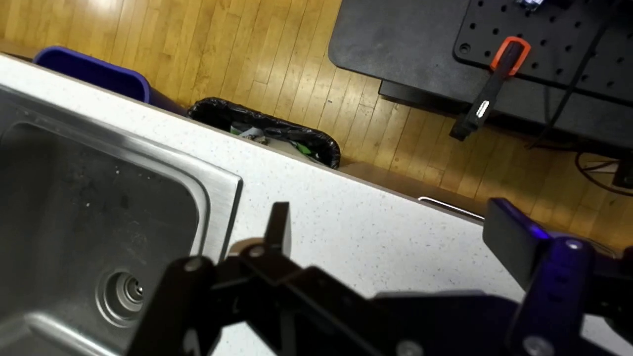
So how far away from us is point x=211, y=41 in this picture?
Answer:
about 126.9 centimeters
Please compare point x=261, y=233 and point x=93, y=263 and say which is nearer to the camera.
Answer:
point x=261, y=233
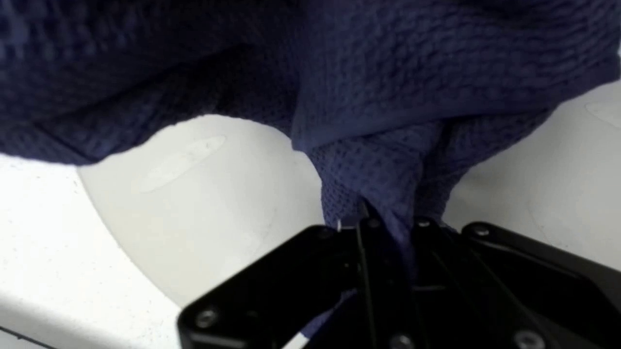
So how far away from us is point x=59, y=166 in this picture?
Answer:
about 24.6 centimeters
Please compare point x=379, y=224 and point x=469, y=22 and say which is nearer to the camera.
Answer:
point x=469, y=22
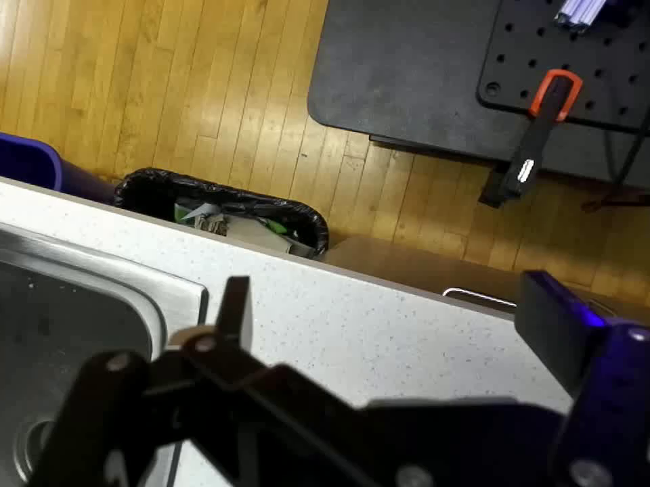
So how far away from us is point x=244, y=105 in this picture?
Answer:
about 120.6 centimeters
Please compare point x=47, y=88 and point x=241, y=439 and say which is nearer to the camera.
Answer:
point x=241, y=439
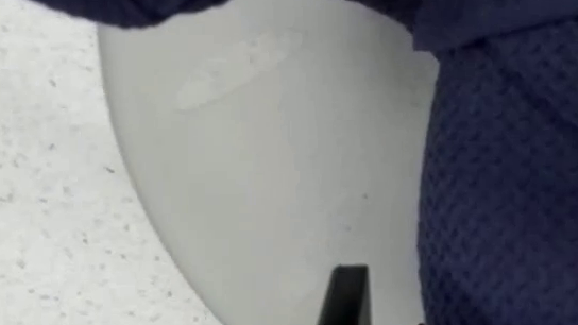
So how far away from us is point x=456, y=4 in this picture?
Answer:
about 17.5 centimeters
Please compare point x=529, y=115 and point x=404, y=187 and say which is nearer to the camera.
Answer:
point x=529, y=115
